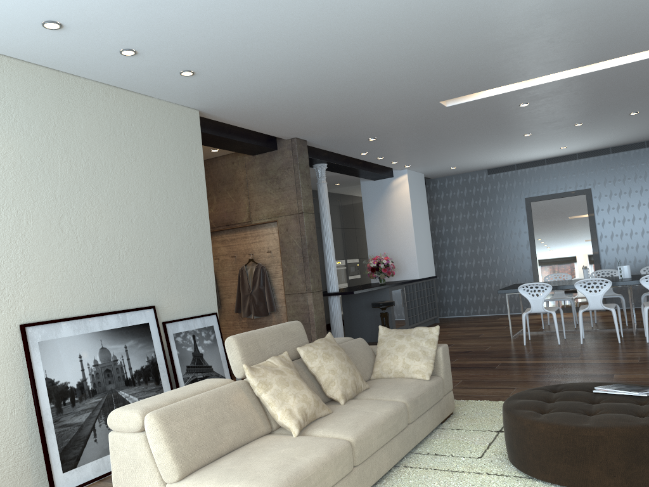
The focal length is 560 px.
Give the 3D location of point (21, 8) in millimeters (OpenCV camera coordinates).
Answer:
(-1779, -1378, 3297)

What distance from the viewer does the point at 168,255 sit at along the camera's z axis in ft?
16.5

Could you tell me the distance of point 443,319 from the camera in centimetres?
1177

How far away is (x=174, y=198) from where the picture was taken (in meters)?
5.16

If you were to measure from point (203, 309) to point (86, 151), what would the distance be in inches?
70.3

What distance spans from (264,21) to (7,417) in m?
3.10

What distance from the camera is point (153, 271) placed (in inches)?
191

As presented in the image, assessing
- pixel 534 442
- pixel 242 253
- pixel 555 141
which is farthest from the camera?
pixel 555 141

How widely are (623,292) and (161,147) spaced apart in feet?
29.3

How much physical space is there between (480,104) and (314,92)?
2.18 m

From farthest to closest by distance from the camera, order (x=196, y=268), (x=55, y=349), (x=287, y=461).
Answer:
(x=196, y=268)
(x=55, y=349)
(x=287, y=461)

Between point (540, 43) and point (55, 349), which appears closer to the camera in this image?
point (55, 349)

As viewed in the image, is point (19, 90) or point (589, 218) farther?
point (589, 218)

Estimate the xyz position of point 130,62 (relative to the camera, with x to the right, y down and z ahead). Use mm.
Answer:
(-1463, -1367, 4247)

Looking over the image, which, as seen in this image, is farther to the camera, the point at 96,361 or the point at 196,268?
the point at 196,268

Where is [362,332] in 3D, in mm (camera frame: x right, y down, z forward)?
(648, 1505, 9501)

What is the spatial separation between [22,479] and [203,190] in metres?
2.87

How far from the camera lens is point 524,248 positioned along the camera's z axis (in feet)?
36.8

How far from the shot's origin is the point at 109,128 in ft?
15.1

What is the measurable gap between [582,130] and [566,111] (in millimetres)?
1570

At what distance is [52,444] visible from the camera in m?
3.71

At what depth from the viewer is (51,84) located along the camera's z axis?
4.19 metres

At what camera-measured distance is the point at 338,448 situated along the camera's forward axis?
9.54 ft
